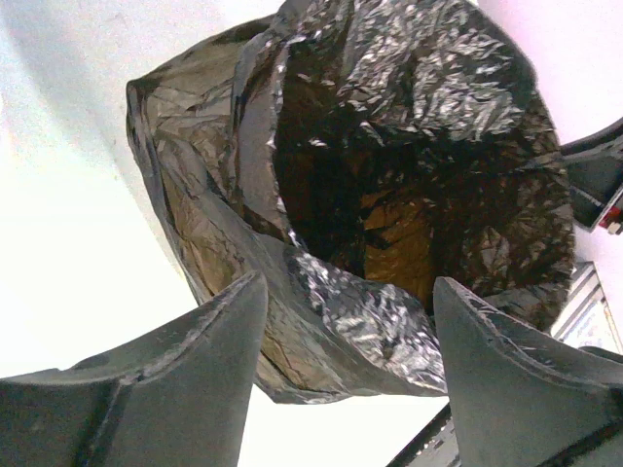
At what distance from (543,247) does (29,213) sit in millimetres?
385

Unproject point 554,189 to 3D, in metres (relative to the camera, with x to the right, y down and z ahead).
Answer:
(0.174, -0.032, 0.283)

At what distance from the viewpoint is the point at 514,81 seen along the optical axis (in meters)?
0.26

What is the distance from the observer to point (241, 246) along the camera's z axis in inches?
7.33

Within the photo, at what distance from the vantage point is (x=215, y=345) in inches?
3.92

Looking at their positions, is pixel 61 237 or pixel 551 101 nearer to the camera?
pixel 61 237

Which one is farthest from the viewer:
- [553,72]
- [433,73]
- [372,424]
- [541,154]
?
[553,72]

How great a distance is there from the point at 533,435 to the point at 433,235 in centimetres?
32.1

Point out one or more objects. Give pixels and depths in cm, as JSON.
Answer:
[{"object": "black trash bag", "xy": [406, 126], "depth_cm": 27.2}]

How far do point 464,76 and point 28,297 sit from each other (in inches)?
13.71

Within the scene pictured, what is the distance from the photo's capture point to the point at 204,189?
0.20m

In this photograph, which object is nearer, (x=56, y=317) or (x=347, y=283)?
(x=347, y=283)

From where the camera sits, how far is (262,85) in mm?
173

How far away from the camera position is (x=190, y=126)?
0.22 meters

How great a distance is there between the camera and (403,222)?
1.315ft

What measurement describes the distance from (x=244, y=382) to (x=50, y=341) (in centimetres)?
27.6

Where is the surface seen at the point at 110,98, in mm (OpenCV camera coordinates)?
(-173, -117, 380)

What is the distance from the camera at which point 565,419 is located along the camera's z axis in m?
0.06
